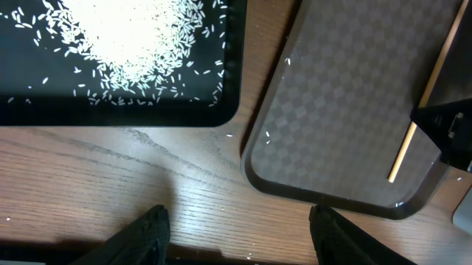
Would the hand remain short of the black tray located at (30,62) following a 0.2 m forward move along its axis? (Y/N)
N
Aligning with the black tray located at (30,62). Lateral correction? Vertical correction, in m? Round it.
Left: 0.18 m, then up: 0.04 m
